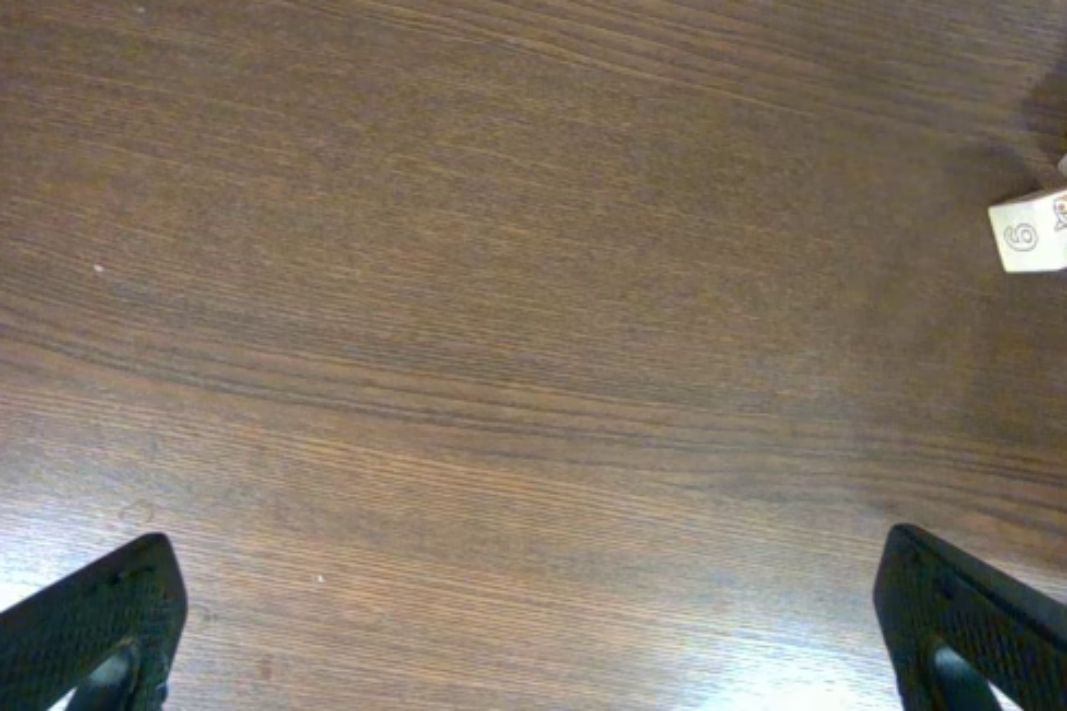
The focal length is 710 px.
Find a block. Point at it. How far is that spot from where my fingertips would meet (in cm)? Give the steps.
Where the fingertips would meet: pixel (528, 571), depth ≈ 9.5 cm
Block: pixel (1054, 228), depth ≈ 28.8 cm
Forward = object depth − fingertip depth = 28.8 − 9.5 = 19.3 cm
Right of the fingertips ≈ 21.3 cm
Down from the fingertips ≈ -7.1 cm
Straight-line distance = √(forward² + right² + down²) = √(19.3² + 21.3² + (-7.1)²) = 29.6 cm
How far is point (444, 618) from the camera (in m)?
0.305
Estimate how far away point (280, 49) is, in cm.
29.7
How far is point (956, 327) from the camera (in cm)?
31.8
